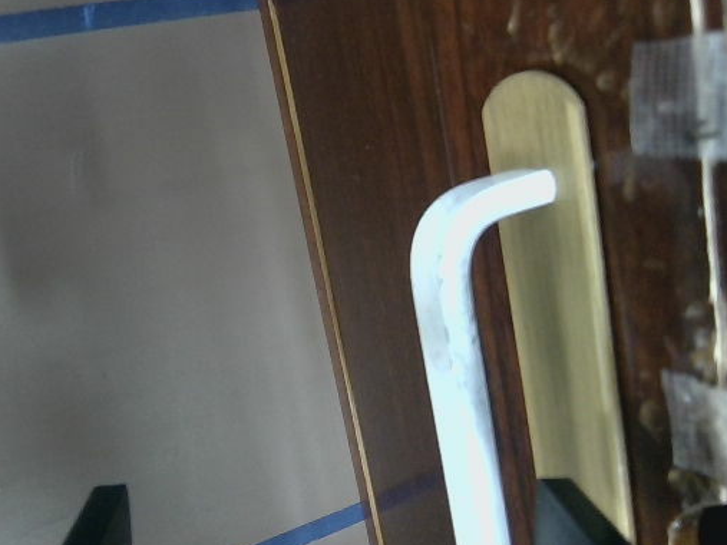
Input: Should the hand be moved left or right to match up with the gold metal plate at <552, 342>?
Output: Right.
